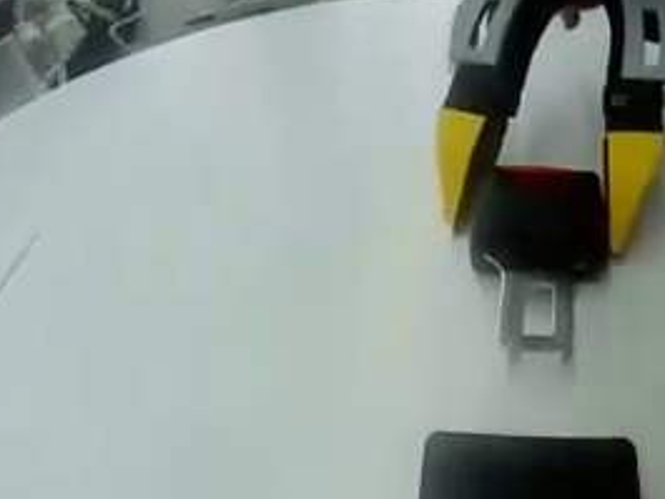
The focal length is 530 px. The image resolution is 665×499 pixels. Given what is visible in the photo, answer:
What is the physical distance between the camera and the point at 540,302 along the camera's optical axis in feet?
0.571

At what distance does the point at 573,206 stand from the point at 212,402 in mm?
147

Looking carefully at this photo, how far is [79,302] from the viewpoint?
0.255m

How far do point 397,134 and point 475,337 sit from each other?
0.159 meters

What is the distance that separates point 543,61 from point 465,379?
0.294 meters

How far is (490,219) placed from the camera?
19.1cm

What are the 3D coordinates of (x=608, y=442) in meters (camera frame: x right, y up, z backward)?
(0.060, -0.042, -0.100)

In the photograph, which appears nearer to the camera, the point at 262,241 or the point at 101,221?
the point at 262,241

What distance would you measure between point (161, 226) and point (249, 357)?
0.126 metres

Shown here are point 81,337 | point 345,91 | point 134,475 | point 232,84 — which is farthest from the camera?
point 232,84

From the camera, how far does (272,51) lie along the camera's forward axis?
511 mm

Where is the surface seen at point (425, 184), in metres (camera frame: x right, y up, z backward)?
(0.042, 0.031, -0.248)

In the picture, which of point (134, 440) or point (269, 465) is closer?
point (269, 465)

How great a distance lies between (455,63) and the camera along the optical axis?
0.726 ft

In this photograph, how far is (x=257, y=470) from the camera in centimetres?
15.2

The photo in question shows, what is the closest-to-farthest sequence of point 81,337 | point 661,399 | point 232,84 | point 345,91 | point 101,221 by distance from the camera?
point 661,399 < point 81,337 < point 101,221 < point 345,91 < point 232,84

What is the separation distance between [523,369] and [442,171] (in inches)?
3.80

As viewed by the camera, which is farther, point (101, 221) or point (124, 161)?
point (124, 161)

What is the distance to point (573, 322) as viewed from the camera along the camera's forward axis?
0.164 metres

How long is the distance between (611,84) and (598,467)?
0.154 meters

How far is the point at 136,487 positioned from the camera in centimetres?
16.0

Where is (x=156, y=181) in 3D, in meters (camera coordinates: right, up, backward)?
(-0.115, 0.048, -0.333)

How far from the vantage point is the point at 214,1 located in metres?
3.454
